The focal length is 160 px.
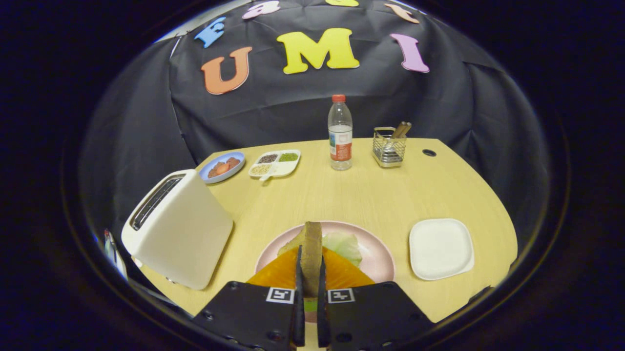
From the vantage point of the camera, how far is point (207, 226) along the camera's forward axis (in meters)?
0.21

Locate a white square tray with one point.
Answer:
(441,248)

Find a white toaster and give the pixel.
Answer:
(178, 229)

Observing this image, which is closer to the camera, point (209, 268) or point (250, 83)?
point (209, 268)

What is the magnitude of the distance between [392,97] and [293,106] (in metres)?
0.48

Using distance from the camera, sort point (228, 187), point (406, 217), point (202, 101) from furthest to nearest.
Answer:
point (202, 101) > point (228, 187) > point (406, 217)

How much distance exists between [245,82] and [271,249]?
0.81 m

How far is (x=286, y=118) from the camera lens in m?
0.69

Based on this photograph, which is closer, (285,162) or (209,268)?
(209,268)

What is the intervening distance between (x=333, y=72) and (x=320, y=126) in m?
0.32

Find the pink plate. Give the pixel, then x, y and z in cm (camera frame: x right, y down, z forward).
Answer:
(378,263), at (9.4, 14.8, 19.3)

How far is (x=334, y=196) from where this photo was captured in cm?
35.7

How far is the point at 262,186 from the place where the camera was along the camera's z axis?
0.41 metres

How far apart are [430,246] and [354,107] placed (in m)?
0.69

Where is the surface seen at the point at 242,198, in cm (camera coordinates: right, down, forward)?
(-19.3, 5.8, 37.3)

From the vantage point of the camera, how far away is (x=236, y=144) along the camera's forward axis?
0.77 meters

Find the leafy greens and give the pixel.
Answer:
(344, 245)

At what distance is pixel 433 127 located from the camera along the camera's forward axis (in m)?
0.65

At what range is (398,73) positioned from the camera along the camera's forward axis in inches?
19.75

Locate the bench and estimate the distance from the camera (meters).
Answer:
(351, 195), 0.355 meters

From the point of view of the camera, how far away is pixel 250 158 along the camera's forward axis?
572mm

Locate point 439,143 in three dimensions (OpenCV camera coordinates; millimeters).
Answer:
(611, -208, 586)
